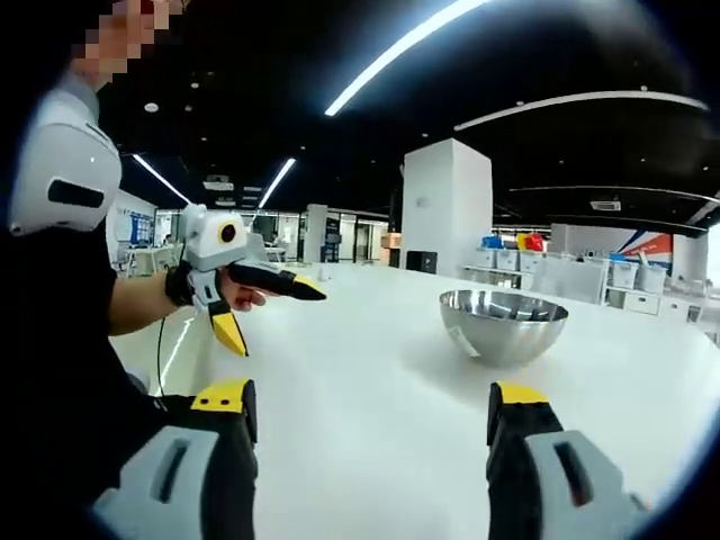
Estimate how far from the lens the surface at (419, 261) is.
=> 3.05 m
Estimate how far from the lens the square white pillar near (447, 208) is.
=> 2.99 m
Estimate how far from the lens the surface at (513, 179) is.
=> 4.09 m
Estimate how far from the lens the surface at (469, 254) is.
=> 3.03 m
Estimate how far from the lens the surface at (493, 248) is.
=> 2.60 m
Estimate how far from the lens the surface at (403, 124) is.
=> 2.94 m
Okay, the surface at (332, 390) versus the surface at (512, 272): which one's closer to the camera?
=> the surface at (332, 390)
